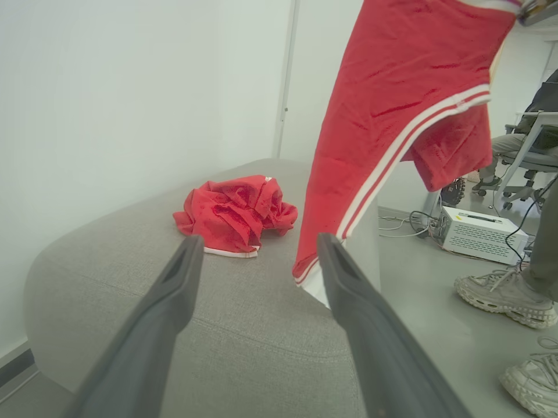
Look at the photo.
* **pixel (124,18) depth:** 61 cm.
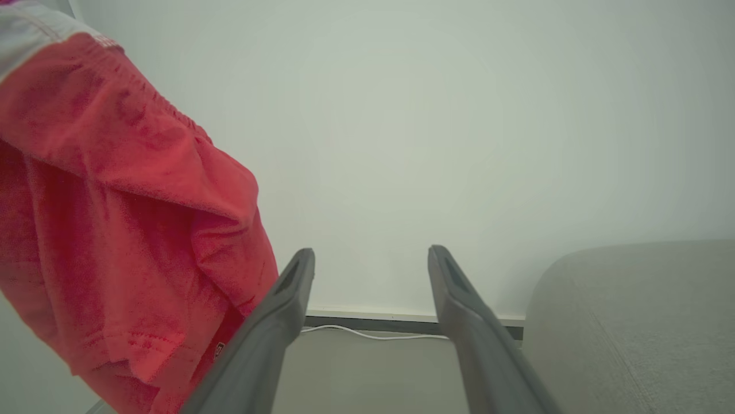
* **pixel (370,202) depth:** 66 cm.
